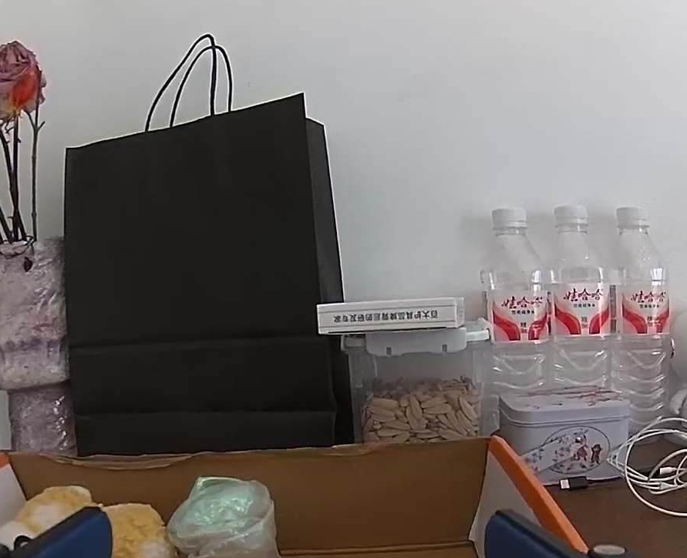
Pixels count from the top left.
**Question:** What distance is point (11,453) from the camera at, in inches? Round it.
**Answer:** 13

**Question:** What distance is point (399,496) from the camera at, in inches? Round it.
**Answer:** 13

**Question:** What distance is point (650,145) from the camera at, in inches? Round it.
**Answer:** 21

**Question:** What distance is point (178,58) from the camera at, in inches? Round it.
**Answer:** 24

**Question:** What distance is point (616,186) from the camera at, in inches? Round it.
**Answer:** 21

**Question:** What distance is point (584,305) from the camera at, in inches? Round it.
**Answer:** 19

